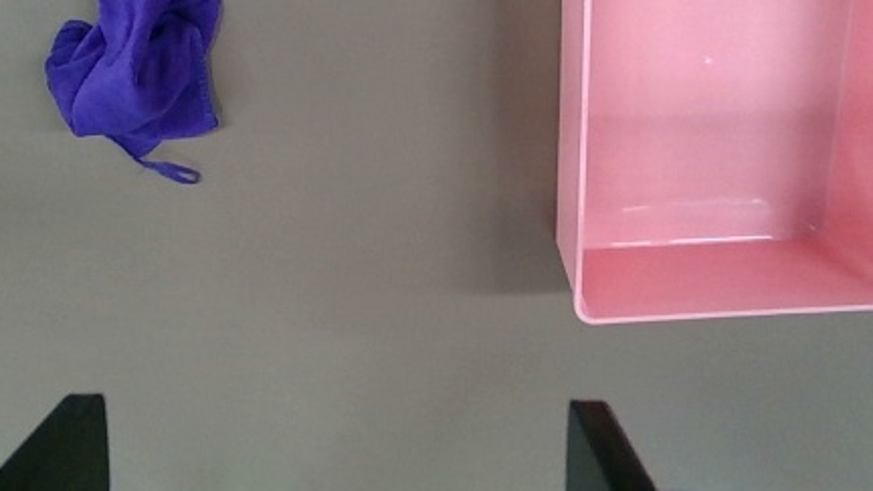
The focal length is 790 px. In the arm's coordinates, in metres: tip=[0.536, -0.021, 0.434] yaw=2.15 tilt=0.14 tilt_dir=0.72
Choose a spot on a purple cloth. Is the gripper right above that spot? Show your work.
Purple cloth: pixel (130, 77)
Going straight down, the gripper lands at: (365, 63)
Offset right in the image ≈ -0.153 m
Offset up in the image ≈ 0.005 m
Image right, in the arm's axes = (cos(yaw), sin(yaw)) = (cos(2.15), sin(2.15)) = (-0.547, 0.837)
Image up, in the arm's axes = (-sin(yaw), cos(yaw)) = (-0.837, -0.547)
Move = offset right · image right + offset up · image up = -0.153 · (-0.547, 0.837) + 0.005 · (-0.837, -0.547) = (0.080, -0.131) m
Target = tip + move = (0.536, -0.021) + (0.080, -0.131) = (0.616, -0.152) m
Length of the move = √(0.080² + (-0.131)²) = 0.153 m
Lined up (within 0.02 m)? 0.153 ≥ 0.02, so no
